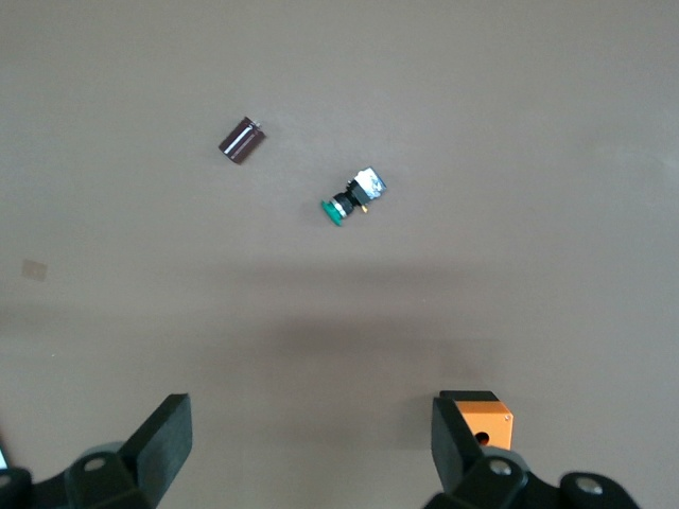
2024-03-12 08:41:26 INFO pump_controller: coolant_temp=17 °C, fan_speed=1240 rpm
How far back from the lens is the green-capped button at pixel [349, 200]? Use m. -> 0.505
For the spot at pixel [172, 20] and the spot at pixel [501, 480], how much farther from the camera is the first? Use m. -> 0.393
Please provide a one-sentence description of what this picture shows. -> Two small components, a dark cylinder and a green-capped part with a black and silvery body, lie on a plain surface in front of a pair of black gripper fingers, with an orange and black object near the right finger.
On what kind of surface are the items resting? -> The items are resting on a plain, smooth, greyish-beige surface.
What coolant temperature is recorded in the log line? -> The recorded coolant temperature is 17 °C.
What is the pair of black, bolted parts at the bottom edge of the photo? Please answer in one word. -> Gripper
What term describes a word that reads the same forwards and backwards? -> Such a word is called a palindrome.
